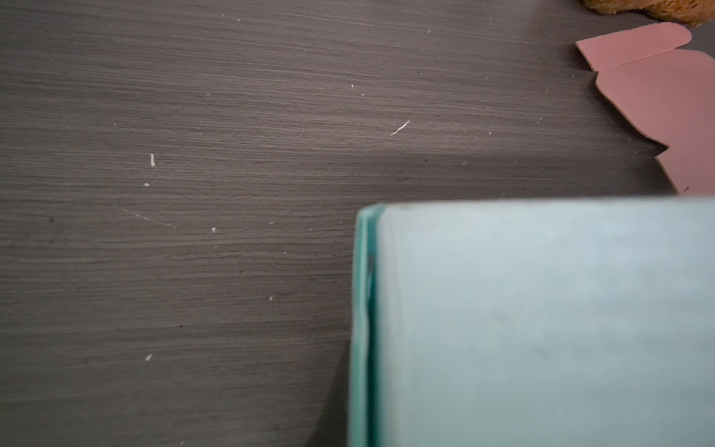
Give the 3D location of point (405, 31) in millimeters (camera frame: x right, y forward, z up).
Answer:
(40, 254, 173)

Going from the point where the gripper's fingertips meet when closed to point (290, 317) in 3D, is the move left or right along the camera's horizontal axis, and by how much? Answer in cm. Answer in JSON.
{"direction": "left", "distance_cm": 4.7}

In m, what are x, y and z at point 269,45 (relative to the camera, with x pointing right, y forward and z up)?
(-0.088, 0.224, 0.141)

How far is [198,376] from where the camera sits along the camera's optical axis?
0.140m

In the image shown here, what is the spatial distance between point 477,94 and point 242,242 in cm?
23.6

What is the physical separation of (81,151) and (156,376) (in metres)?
0.151

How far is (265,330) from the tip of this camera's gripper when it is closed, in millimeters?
85

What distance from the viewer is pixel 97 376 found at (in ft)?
0.439

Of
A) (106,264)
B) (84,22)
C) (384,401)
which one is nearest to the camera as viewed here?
(384,401)

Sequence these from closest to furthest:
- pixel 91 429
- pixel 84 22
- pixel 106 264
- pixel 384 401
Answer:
pixel 384 401
pixel 91 429
pixel 106 264
pixel 84 22

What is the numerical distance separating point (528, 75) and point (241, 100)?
27.8 centimetres

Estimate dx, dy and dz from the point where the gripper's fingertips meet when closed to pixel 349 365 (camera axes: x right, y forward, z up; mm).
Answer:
(-9, 55, -34)

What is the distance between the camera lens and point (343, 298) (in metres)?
0.163

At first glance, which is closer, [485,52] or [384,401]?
[384,401]

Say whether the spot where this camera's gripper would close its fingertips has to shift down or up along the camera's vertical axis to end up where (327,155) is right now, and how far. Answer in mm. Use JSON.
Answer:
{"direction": "up", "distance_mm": 94}

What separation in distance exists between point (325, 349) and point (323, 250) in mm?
58

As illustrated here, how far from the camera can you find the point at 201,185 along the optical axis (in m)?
0.175

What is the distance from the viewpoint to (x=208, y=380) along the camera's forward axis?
0.458 feet

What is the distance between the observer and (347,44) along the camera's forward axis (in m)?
0.238

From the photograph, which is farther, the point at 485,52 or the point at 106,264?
the point at 485,52

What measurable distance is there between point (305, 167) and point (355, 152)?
4.1cm

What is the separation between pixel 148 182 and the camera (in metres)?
0.171

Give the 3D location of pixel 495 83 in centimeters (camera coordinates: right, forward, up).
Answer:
(12.6, 24.6, 11.9)

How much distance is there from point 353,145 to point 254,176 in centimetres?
7.8

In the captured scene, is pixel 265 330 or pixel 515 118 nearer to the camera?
pixel 265 330

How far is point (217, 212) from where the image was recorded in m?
0.170

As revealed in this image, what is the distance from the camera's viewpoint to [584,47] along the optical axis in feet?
0.907
